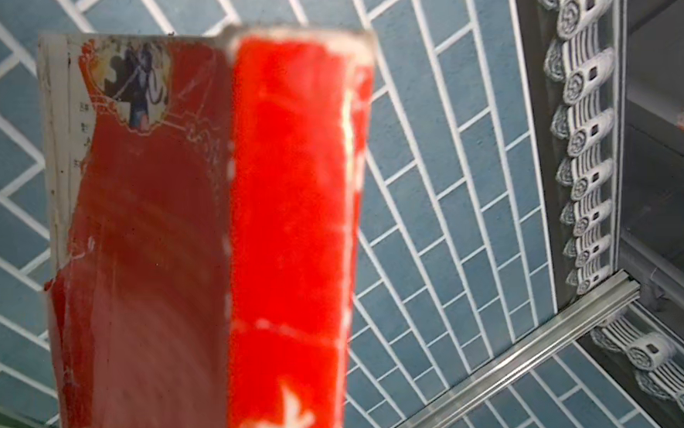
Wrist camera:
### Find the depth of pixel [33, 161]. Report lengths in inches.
Around 13.2 in.

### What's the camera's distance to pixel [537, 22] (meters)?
That's 0.478 m.

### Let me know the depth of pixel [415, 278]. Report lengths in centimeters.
Approximately 63.4 cm.

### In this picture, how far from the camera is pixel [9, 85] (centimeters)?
Roughly 29.9 cm.

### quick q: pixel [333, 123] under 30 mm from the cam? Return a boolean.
false

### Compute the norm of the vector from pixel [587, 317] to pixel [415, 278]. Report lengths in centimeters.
About 38.0 cm apart.

